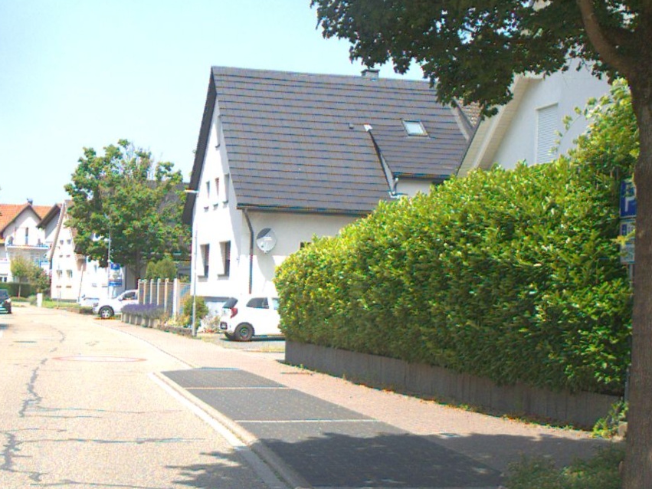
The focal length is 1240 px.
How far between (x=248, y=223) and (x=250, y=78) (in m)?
6.89

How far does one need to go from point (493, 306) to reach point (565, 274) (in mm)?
1909

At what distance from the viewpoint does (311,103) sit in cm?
4821

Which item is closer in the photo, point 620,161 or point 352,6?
point 352,6

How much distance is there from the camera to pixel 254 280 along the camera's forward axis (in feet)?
144

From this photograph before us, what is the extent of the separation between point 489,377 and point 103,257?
205 ft

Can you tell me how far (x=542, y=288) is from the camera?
15410mm

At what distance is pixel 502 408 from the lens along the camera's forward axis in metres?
17.6

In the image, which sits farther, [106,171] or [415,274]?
[106,171]

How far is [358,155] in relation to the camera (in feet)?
154

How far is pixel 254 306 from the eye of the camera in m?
41.0

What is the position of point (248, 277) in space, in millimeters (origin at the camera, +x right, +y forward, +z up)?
(-2734, 43884, -1099)

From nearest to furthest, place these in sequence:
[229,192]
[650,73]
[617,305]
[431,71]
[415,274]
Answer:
[650,73] < [431,71] < [617,305] < [415,274] < [229,192]

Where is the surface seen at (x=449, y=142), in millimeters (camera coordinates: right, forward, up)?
(4652, 48047, 3692)

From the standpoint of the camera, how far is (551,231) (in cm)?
1541

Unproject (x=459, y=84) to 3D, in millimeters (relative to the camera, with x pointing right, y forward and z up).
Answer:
(1055, 10135, 1213)

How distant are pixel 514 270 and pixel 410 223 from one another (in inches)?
143

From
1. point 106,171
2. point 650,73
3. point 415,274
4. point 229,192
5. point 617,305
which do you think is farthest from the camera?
point 106,171

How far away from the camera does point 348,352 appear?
24926 mm

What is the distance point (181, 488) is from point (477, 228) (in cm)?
774

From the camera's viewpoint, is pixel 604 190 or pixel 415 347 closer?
pixel 604 190

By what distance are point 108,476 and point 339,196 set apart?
34.4 meters

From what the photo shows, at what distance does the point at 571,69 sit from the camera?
327 inches
